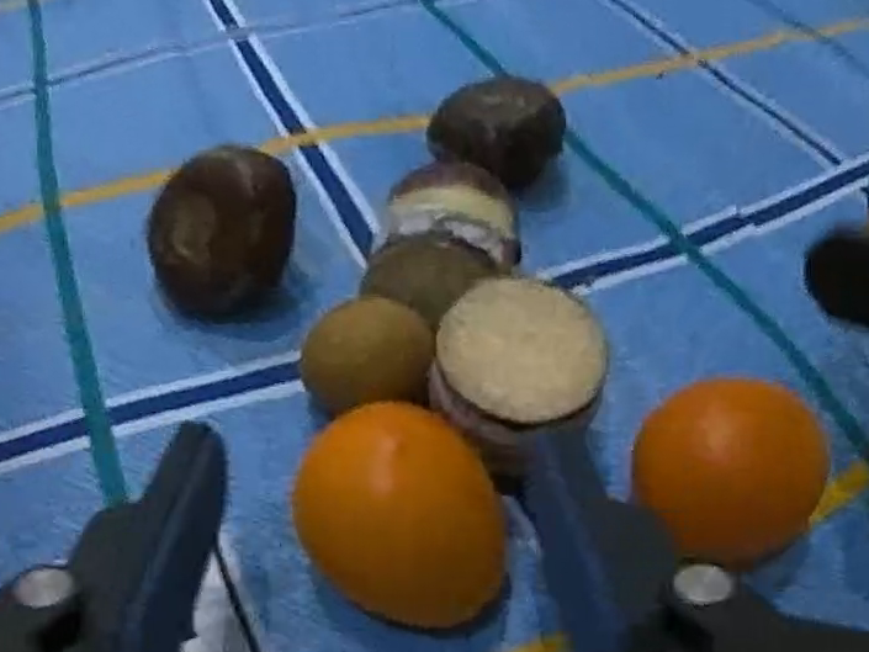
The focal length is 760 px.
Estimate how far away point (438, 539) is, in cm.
11.5
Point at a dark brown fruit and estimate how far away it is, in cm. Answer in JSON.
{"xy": [223, 217], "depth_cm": 16.9}
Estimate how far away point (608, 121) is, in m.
0.236
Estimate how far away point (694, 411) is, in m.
0.125
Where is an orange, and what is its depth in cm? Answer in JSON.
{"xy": [395, 501], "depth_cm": 11.6}
